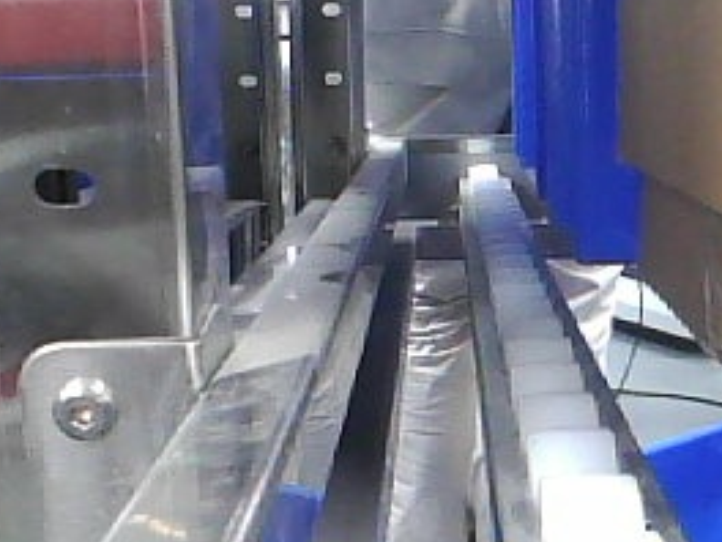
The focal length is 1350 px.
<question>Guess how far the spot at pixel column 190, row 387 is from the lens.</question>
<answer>~29.2 centimetres.</answer>
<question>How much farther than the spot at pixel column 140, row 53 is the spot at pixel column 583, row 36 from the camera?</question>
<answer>~32.8 centimetres.</answer>
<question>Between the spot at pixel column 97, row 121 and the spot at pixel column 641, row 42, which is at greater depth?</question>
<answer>The spot at pixel column 641, row 42.</answer>
